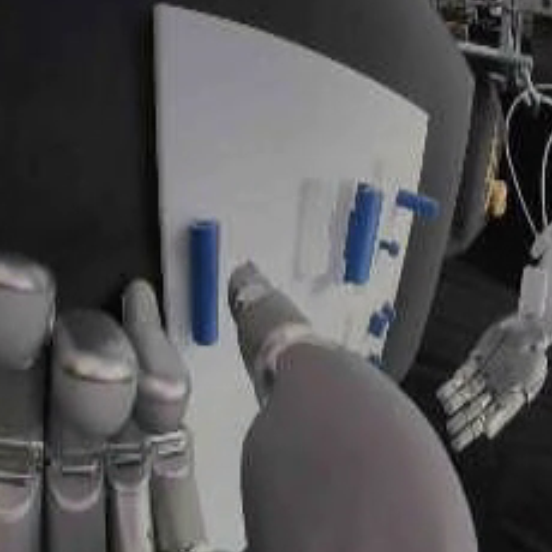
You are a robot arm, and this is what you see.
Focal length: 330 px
please estimate depth for the spot at (214, 519)
Report lengths in inches. A rough figure will do. Use a full sentence. Looking through the camera, the spot at (214, 519) is about 10 inches away.
how far the spot at (423, 368) from the spot at (109, 284)
Report lengths in inches. A rough figure will do. Use a full sentence. The vector from the spot at (423, 368) to the spot at (109, 284) has a length of 59 inches.
Measure how far the spot at (236, 94) and the spot at (457, 277) are from each other. Report lengths in inches. A rough figure will do. Use a full sentence. The 3D distance between the spot at (236, 94) and the spot at (457, 277) comes to 106 inches.
Depth-wise, the spot at (457, 277) or the spot at (109, 284): which comes first? Use a full sentence. Comparing the spot at (457, 277) and the spot at (109, 284), the smaller distance from the camera belongs to the spot at (109, 284).
Taking depth into account, what's the distance between the spot at (234, 450) and the spot at (214, 519)? Report lengths in inches. A rough figure will do. Use a full sentence. The actual distance between the spot at (234, 450) and the spot at (214, 519) is close to 3 inches.
Range to the spot at (423, 368)? Report lengths in inches. A rough figure will do. Use a full sentence. Measured from the camera, the spot at (423, 368) is 55 inches away.
farther from camera: the spot at (234, 450) than the spot at (236, 94)? True or false? True.
